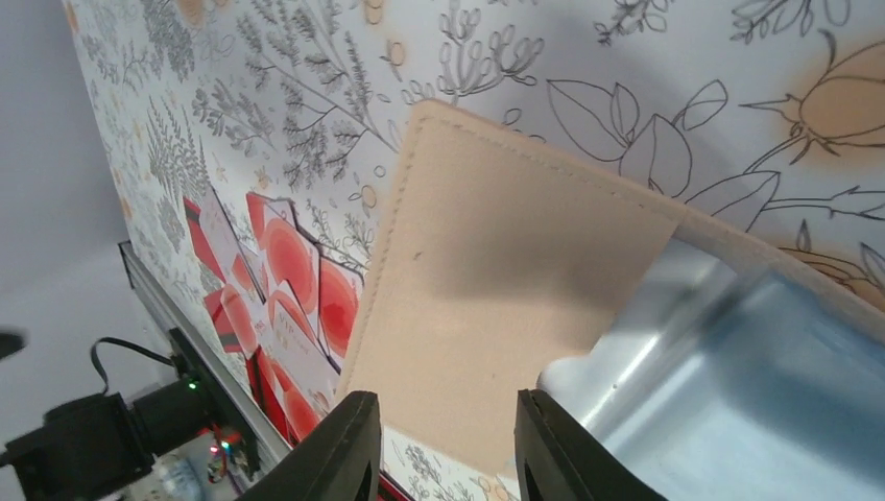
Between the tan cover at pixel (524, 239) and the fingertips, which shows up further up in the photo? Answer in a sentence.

The tan cover at pixel (524, 239) is further up in the photo.

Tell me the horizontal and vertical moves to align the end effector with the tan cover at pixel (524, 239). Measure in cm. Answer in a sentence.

The gripper is lined up with the tan cover once it moves 1.5 cm to the right and 3.2 cm up.

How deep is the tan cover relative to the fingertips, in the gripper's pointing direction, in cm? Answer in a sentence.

Moving straight along its axis, the tool tip reaches the level of the tan cover after 2.1 cm.

